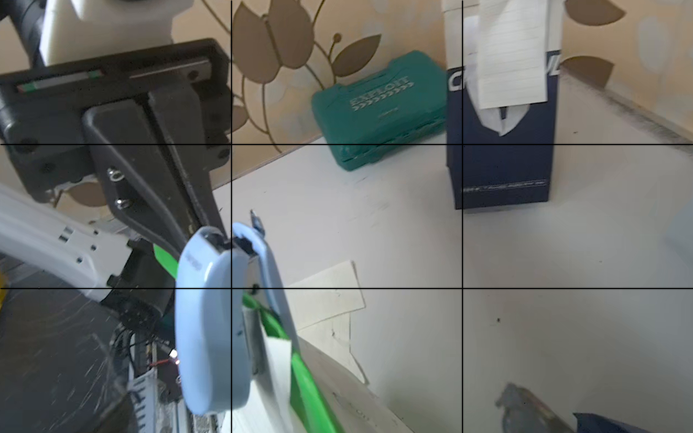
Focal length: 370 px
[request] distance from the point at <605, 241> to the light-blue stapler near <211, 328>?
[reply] 504 mm
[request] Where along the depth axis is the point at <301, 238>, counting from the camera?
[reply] 586 mm
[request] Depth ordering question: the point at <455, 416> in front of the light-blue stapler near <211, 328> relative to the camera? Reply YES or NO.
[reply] NO
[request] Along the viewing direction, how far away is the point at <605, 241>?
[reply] 478 mm
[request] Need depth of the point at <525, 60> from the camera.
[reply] 428 mm
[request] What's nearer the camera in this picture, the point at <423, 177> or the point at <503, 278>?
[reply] the point at <503, 278>
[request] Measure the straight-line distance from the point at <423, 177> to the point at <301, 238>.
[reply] 213 mm
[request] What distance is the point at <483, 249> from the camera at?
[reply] 507 mm
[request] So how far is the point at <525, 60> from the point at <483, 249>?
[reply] 218 mm
